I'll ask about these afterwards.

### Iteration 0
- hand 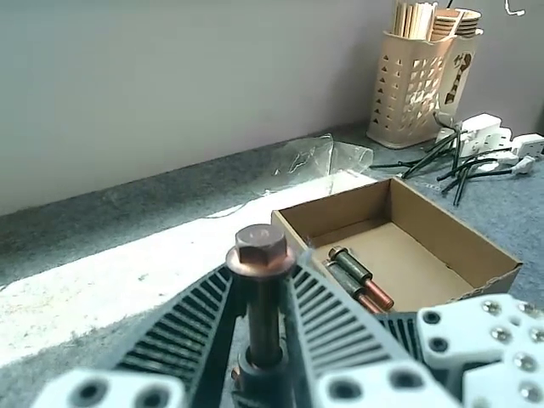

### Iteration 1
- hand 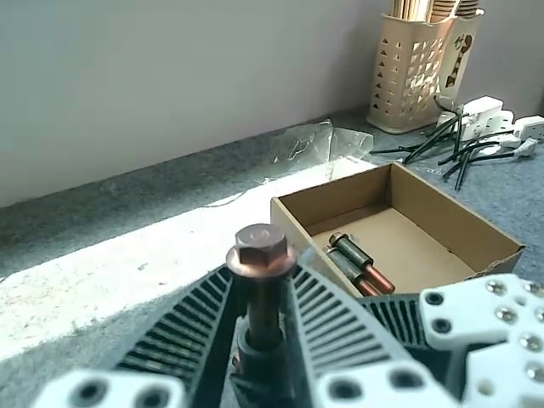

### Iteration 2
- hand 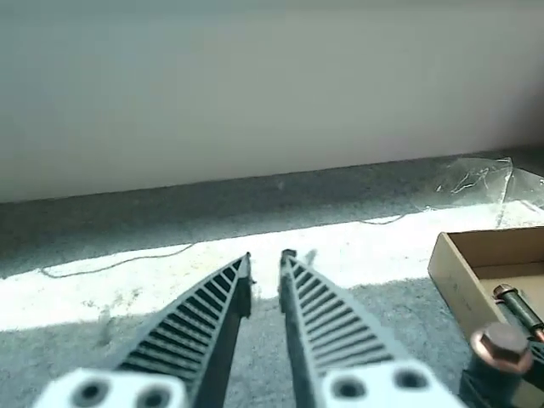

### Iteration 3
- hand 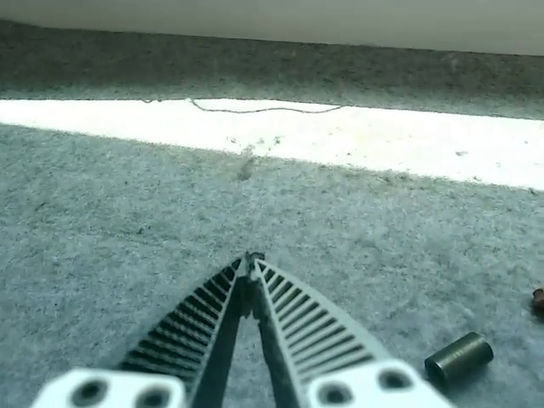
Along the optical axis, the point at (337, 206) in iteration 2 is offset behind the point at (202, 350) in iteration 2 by 38.2 centimetres.
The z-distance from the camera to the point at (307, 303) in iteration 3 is 10.4 centimetres.
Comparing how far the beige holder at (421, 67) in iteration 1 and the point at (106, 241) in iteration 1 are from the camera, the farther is the beige holder at (421, 67) in iteration 1.
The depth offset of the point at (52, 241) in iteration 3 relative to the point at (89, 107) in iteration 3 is -10.3 centimetres.
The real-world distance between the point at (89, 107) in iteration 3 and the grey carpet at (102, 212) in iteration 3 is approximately 14.4 centimetres.
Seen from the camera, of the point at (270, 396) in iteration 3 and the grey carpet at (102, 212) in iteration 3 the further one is the grey carpet at (102, 212) in iteration 3.
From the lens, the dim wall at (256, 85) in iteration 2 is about 45.4 centimetres away.
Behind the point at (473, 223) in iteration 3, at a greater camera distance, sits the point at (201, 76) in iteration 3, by 13.0 centimetres.
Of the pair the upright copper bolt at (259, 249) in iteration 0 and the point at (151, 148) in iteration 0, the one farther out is the point at (151, 148) in iteration 0.
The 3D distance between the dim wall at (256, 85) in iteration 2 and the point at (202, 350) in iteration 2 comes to 40.4 centimetres.
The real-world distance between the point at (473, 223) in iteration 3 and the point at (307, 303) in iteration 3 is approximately 23.1 centimetres.
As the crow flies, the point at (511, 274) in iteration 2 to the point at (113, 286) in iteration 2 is 38.5 centimetres.
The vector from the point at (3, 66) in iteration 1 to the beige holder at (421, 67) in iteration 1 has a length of 49.9 centimetres.
